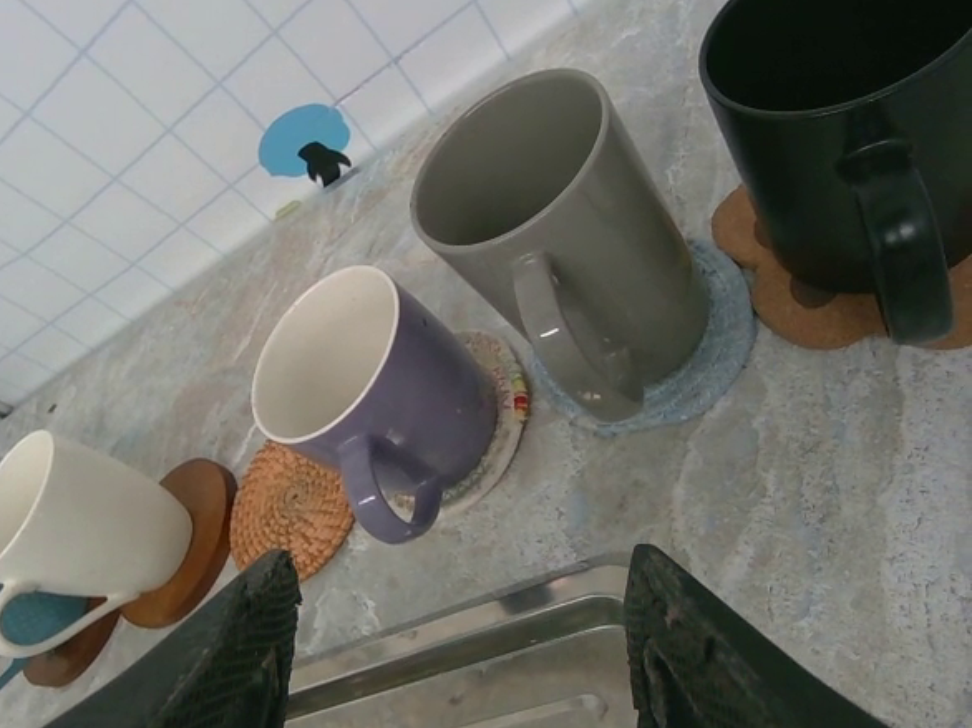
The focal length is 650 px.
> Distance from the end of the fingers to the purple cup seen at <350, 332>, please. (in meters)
Approximately 0.228m
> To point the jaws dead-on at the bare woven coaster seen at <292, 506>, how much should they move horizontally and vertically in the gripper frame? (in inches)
Left 3.7in / down 6.9in
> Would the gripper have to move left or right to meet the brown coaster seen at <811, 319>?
Right
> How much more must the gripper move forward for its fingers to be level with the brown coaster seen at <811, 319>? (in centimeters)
Approximately 16.4cm
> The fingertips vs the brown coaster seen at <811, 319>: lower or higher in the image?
Lower
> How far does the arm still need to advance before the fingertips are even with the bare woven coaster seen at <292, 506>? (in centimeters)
Approximately 22.7cm
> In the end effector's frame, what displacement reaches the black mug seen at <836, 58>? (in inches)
Right 5.3in / up 2.5in / forward 7.3in
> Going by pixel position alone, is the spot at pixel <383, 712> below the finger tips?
Yes
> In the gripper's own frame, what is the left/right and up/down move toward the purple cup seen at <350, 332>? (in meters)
Left 0.051m / down 0.059m
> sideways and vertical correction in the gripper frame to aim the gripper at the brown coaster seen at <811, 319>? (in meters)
Right 0.139m / down 0.028m
